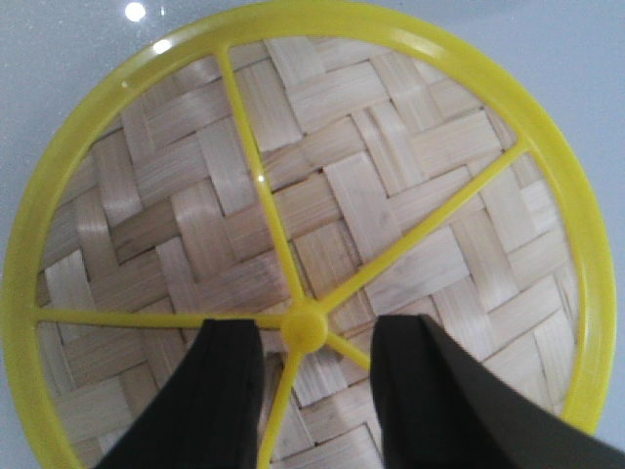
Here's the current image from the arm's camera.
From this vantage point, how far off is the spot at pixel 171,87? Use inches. Its depth is about 6.6 inches.
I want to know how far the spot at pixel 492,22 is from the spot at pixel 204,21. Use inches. I'd say 4.4 inches.
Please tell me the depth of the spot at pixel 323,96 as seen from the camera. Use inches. 6.4 inches, roughly.
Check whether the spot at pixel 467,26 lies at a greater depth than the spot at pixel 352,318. yep
